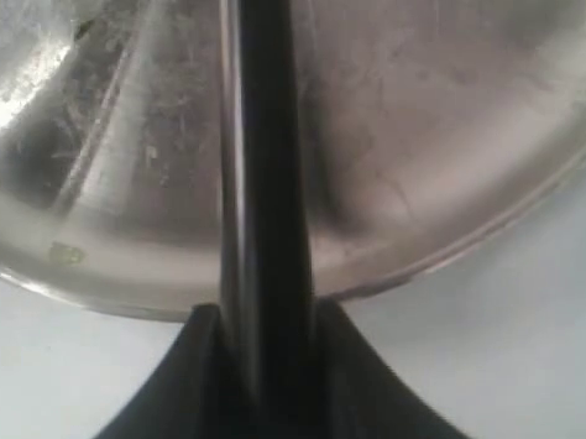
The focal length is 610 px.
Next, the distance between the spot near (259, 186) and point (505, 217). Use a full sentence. The distance of the spot near (259, 186) from point (505, 217) is about 8.7 cm.
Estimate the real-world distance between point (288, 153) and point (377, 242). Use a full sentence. The direct distance between point (288, 153) and point (377, 242) works out to 6.0 cm.
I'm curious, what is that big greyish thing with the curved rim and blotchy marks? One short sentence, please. It looks like a round, shiny metal plate or shallow dish.
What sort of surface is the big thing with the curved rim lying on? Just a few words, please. on a pale, whitish surface
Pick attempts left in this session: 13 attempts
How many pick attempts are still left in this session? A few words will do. 13 attempts
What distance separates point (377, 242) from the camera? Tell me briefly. The depth of point (377, 242) is 17.1 cm.
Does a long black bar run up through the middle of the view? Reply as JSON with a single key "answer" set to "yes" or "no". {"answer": "yes"}
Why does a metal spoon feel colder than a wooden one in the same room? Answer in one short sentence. Metal conducts heat away from your hand faster than wood does.
